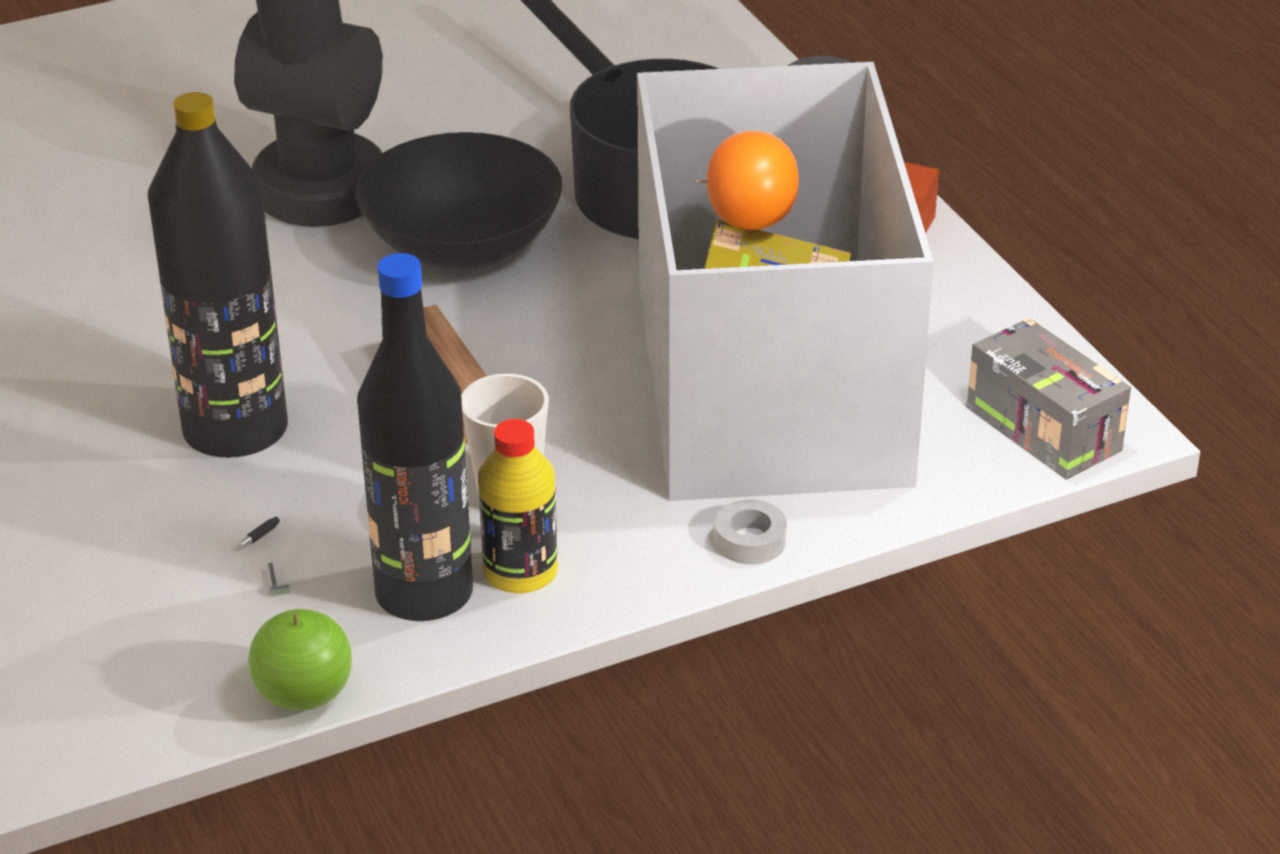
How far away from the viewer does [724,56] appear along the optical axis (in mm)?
2636

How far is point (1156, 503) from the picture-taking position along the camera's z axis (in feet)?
10.456

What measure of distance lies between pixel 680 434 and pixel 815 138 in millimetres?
338

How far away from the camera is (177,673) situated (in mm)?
1923

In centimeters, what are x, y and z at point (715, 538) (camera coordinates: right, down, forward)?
(5.9, 8.7, 202.9)

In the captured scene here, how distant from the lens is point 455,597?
1966 mm

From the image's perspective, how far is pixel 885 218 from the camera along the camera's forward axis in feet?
7.005

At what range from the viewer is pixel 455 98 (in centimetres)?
257.4

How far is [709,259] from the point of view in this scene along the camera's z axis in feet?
7.014

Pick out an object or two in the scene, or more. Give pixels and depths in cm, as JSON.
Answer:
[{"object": "hex key", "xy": [275, 582], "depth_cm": 199.3}]

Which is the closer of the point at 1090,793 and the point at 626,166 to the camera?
the point at 626,166

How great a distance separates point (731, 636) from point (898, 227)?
101.8 centimetres

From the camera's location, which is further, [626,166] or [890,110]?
[890,110]

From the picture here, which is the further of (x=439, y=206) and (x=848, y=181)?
(x=439, y=206)

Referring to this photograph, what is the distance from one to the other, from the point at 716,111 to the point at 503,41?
1.713ft

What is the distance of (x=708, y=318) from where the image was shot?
1969mm

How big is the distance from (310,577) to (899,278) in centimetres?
50.9

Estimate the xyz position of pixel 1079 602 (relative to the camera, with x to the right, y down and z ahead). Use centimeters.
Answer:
(51.7, 20.6, 304.4)
